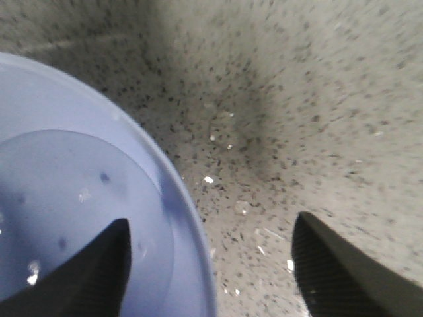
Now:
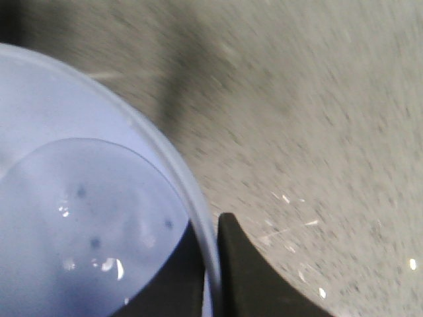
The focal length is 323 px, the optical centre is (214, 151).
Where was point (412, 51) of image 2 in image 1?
out of view
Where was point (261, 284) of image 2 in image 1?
on the gripper
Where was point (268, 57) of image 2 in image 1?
out of view
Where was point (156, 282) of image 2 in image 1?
on the gripper
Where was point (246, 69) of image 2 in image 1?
out of view
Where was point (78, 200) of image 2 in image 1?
out of view
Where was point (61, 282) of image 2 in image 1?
out of view
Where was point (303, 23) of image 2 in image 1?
out of view
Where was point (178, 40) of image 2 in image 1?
out of view
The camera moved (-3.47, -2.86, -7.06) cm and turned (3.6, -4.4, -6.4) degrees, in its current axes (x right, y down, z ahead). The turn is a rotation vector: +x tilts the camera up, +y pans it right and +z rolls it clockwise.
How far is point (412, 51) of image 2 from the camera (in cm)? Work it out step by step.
Same point in image 1: out of view, so can't triangulate
Depth ≈ 22.8 cm
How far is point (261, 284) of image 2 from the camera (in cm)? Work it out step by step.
Same point in image 1: it moves with the camera, so can't triangulate
Depth ≈ 7.2 cm
